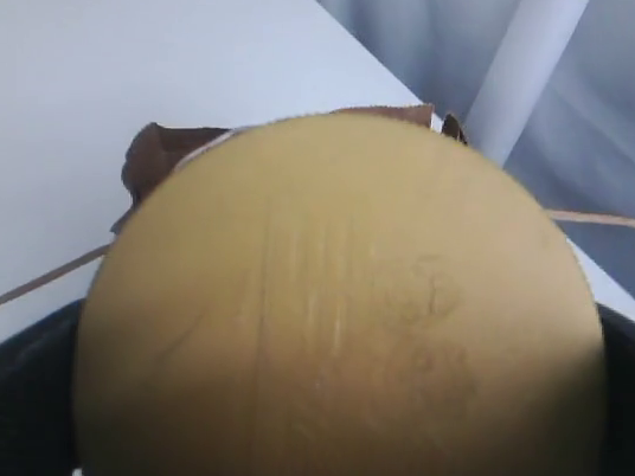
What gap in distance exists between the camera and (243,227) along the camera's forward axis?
0.265 feet

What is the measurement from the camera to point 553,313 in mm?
82

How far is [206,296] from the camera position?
0.078 metres

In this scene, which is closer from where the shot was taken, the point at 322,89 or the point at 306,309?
the point at 306,309

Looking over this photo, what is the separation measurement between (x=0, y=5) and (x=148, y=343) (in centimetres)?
82.2

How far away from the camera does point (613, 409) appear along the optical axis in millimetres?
87

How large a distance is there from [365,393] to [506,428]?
19mm

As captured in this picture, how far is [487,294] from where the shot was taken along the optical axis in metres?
0.080

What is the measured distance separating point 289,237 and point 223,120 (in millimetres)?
590

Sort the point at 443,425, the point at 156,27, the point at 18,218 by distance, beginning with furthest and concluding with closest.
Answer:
the point at 156,27, the point at 18,218, the point at 443,425

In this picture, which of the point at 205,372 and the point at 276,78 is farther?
the point at 276,78

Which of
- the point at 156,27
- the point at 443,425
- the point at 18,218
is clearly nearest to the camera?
the point at 443,425

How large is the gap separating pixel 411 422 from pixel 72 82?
2.275ft

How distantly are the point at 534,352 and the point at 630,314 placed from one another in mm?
517

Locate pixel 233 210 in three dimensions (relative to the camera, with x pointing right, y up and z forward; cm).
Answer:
(-1.2, 0.4, 8.2)

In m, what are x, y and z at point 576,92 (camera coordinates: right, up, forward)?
(0.281, 0.158, 0.627)

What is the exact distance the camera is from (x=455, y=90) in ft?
2.405

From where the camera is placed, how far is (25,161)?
24.07 inches

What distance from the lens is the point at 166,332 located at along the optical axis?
0.079 meters

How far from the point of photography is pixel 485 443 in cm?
6.6

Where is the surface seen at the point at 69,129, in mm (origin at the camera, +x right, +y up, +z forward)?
(-267, 117, 634)

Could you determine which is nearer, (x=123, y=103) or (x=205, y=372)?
(x=205, y=372)
